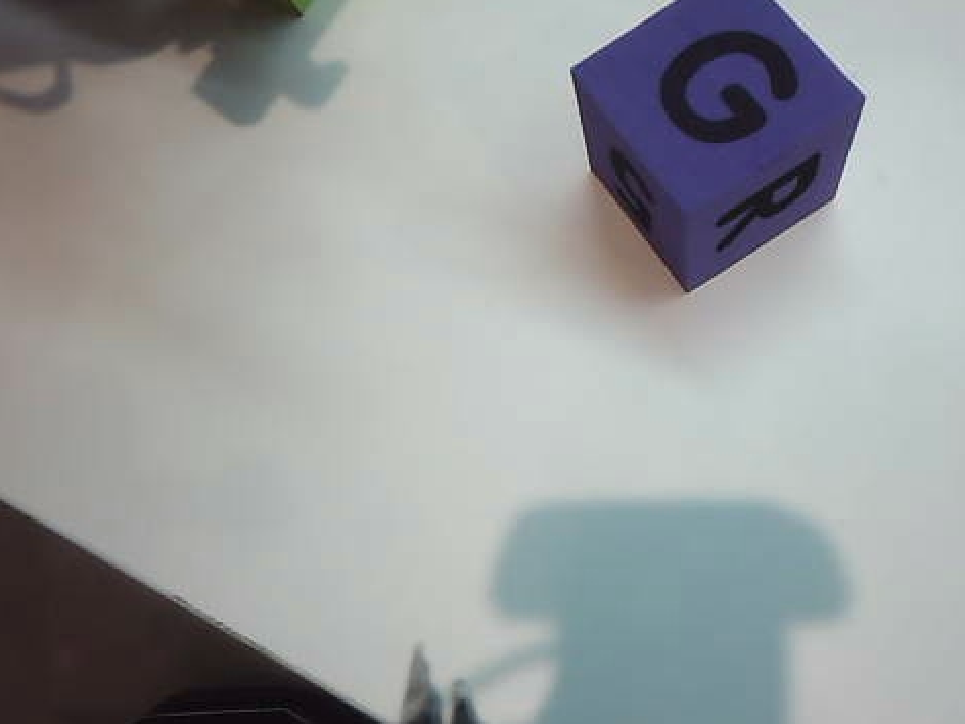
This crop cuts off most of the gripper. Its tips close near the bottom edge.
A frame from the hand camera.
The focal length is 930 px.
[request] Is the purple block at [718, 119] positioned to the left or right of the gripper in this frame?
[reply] right
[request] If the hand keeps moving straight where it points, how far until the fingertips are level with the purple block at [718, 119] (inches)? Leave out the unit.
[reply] 6.1
